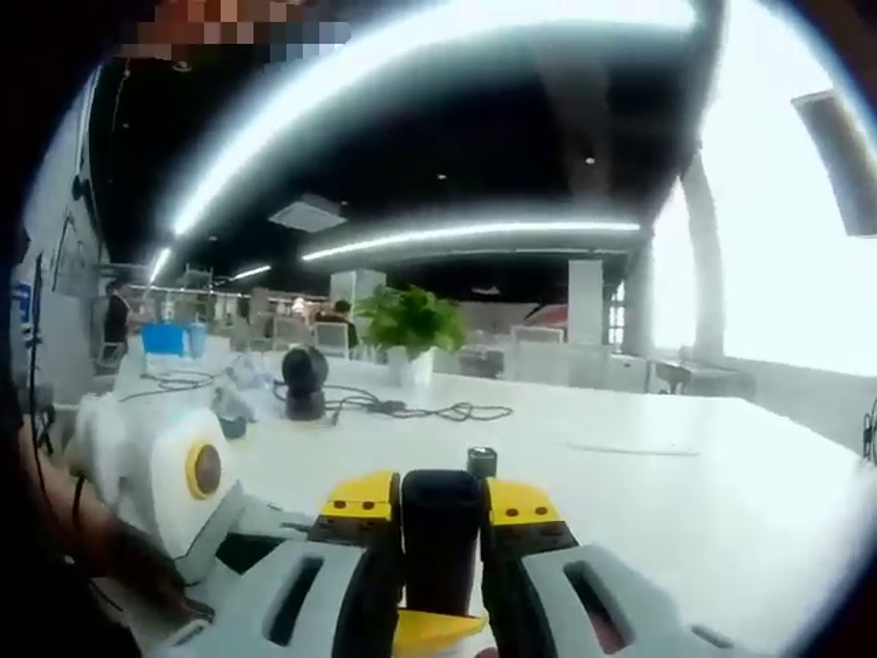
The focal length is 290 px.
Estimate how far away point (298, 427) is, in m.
0.446
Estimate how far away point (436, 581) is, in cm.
8.6
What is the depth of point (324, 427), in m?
0.469
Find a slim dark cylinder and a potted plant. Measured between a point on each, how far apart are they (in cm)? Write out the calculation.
Slim dark cylinder: pixel (440, 499), depth ~ 9.0 cm
Potted plant: pixel (413, 322), depth ~ 84.4 cm
Difference across the image ~ 14.9 cm
Depth difference = 84.4 - 9.0 = 75.4 cm
Distance = sqrt(difference across the image**2 + depth difference**2) = sqrt(14.9**2 + 75.4**2) = 76.9 cm
